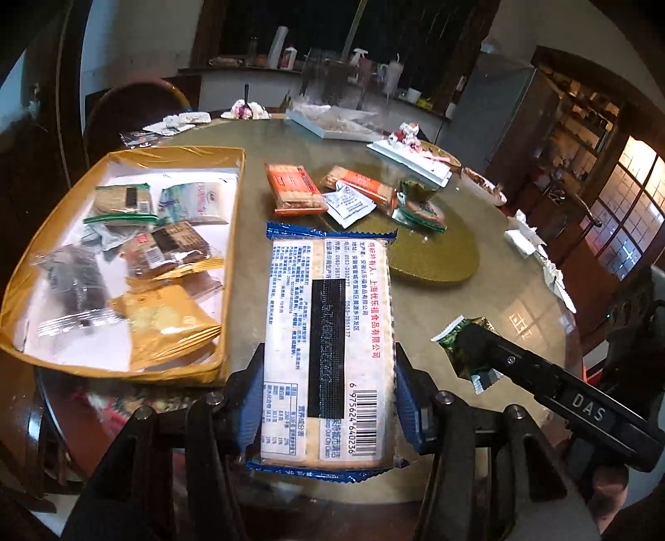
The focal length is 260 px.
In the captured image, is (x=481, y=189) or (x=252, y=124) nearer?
(x=252, y=124)

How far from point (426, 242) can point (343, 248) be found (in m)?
0.293

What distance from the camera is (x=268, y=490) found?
139mm

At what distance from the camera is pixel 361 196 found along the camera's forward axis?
35.7cm

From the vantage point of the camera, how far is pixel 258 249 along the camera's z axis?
0.297 meters

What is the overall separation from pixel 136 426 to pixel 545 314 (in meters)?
0.619

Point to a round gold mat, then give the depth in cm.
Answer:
(437, 258), 35.5 cm

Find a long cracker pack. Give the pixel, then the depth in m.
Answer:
(328,316), 0.109 m

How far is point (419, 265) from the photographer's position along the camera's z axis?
33.2 cm

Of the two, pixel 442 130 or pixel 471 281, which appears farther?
pixel 442 130

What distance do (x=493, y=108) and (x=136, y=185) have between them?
1.926m

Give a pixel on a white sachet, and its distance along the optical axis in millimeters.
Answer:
(349,206), 331 millimeters

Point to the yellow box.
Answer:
[228,250]

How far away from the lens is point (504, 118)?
109.8 cm

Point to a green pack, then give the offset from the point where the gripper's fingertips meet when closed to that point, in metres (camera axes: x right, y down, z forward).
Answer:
(420, 208), offset (0.148, -0.155, 0.258)

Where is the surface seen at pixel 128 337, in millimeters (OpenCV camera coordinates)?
(-156, 43, 150)

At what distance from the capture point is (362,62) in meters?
1.167

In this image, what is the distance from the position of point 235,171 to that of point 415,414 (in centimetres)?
36.9

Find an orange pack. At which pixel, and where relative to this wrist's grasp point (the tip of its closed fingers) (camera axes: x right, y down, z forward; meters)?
(293, 189), offset (-0.046, -0.152, 0.179)

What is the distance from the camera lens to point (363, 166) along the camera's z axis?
505mm

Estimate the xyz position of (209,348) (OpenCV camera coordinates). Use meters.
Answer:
(-0.077, 0.042, 0.148)

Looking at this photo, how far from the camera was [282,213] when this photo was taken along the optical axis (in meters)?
0.290

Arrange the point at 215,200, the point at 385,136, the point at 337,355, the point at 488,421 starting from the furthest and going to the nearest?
the point at 385,136 > the point at 215,200 > the point at 337,355 > the point at 488,421
